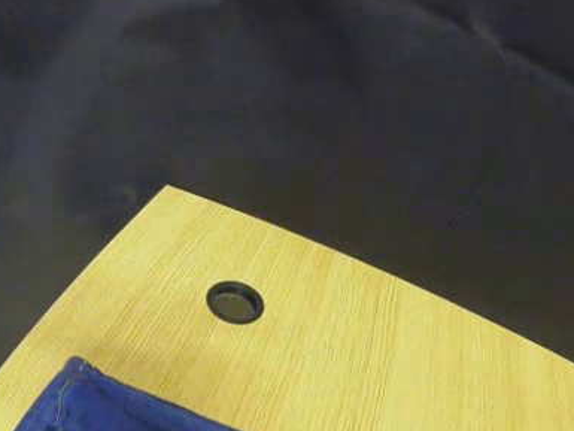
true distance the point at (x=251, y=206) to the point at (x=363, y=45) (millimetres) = 213
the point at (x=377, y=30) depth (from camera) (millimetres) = 342
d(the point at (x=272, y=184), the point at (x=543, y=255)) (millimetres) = 279
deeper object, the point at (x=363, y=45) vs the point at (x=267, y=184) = point at (x=267, y=184)
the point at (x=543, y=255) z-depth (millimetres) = 430
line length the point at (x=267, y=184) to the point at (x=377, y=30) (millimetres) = 200
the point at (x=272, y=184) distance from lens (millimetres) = 464
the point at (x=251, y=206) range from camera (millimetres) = 479
